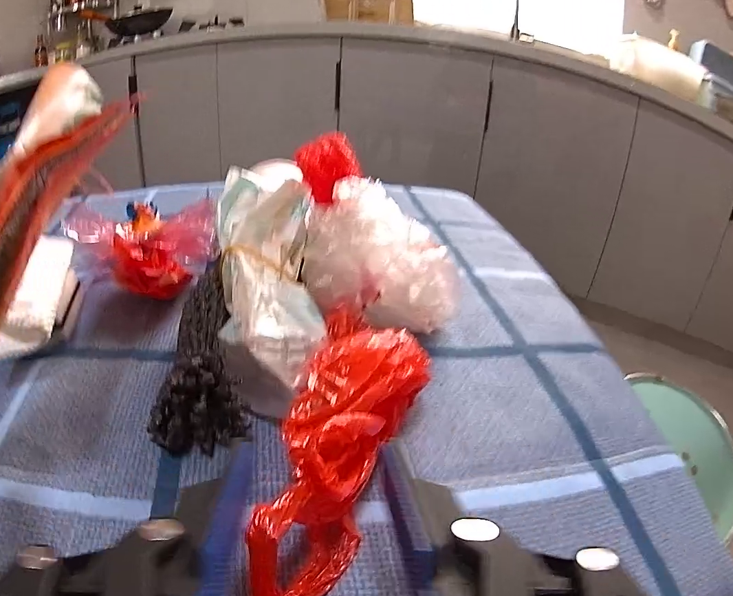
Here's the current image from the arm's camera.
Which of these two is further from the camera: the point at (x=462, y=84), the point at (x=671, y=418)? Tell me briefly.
The point at (x=462, y=84) is deeper.
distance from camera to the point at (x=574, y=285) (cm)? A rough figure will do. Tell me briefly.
Its depth is about 123 cm.
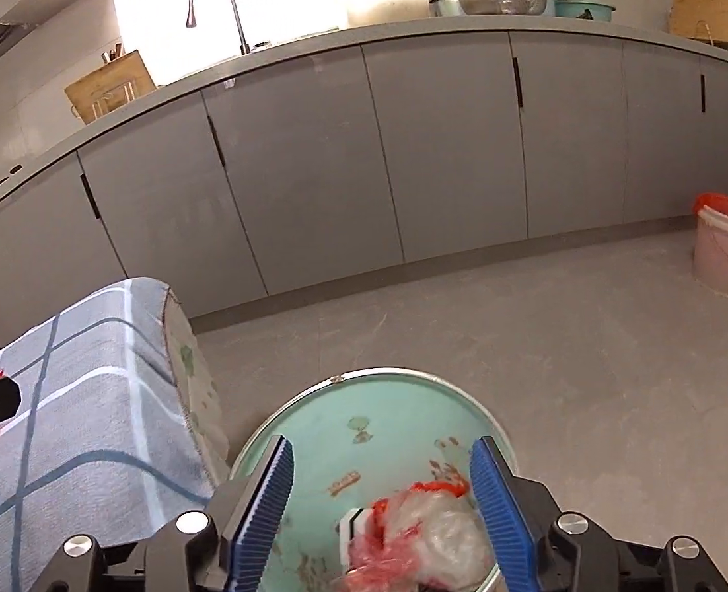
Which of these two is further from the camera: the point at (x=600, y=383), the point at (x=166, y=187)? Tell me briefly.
The point at (x=166, y=187) is deeper.
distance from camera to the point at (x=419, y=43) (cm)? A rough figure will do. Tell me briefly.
Its depth is about 91 cm.
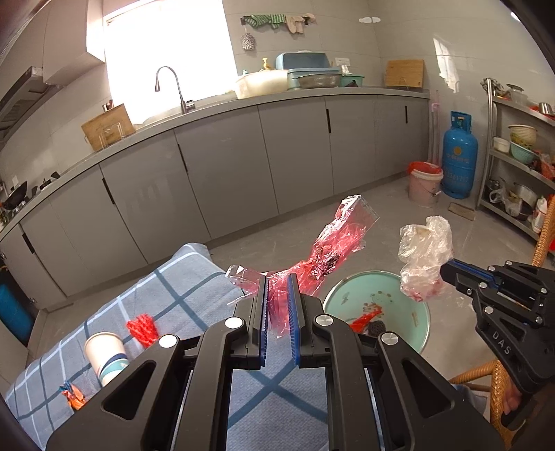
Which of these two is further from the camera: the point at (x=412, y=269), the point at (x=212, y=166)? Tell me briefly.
The point at (x=212, y=166) is deeper.
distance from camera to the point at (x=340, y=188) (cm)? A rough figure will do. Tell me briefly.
Its depth is about 139 cm.
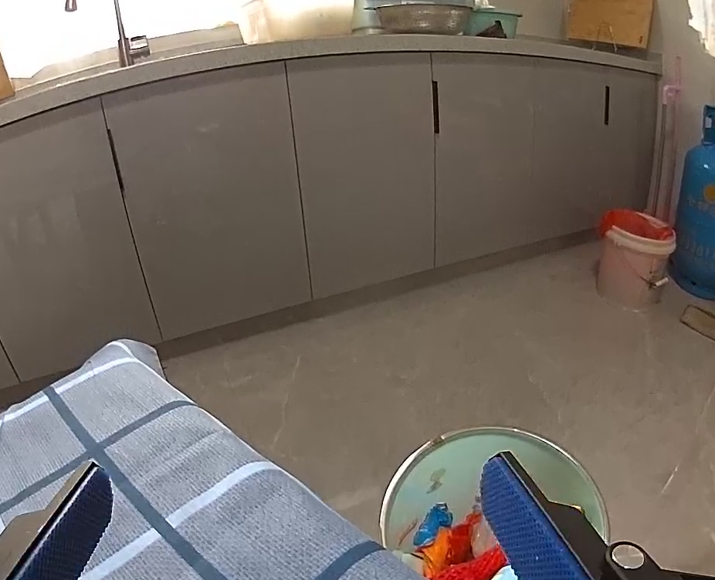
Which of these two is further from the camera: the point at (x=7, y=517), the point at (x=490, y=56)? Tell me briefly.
The point at (x=490, y=56) is deeper.
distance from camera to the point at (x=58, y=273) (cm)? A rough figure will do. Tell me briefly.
Its depth is about 98 cm.
